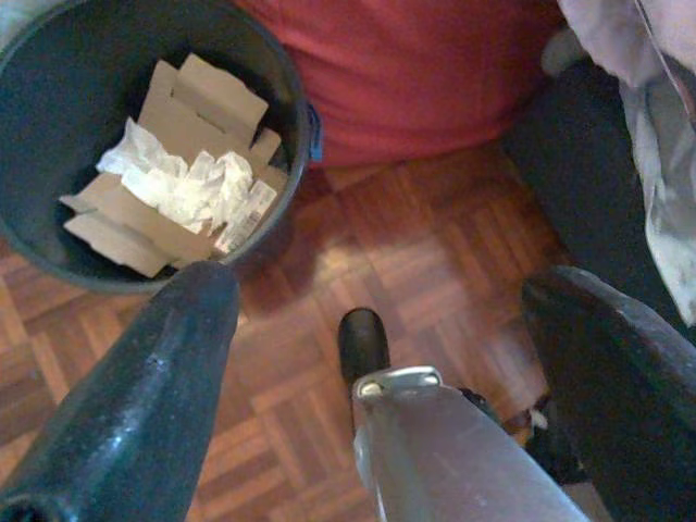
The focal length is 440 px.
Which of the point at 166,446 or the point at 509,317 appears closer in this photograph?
the point at 166,446

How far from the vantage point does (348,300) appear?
25.55 inches

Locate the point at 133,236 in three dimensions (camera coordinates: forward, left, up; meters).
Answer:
(0.496, 0.243, 0.029)

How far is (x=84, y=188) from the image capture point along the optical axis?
1.637ft

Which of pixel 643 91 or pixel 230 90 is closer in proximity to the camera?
pixel 643 91

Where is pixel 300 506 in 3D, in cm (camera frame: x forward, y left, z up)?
(60.7, 6.5, -34.0)

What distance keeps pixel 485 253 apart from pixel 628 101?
0.300m

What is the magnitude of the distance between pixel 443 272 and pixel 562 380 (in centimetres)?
58.5

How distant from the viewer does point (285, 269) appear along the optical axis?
25.61 inches

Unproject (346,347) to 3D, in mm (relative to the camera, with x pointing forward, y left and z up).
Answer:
(619, 2, -121)

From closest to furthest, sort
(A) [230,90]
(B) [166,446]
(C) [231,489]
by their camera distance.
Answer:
(B) [166,446], (A) [230,90], (C) [231,489]

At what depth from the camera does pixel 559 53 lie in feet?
1.519

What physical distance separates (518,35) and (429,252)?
31.4 cm

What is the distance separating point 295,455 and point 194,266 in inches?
23.30

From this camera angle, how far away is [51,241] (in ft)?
1.423

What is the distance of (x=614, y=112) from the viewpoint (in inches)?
17.19

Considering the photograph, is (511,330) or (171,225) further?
(511,330)

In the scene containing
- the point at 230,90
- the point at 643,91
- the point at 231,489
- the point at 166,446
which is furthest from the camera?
the point at 231,489

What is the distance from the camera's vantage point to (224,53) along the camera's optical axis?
43.7cm

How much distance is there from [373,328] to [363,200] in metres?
0.195

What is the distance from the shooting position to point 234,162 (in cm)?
49.9

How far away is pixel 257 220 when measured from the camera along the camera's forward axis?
1.598ft

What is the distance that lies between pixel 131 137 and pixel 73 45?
109mm
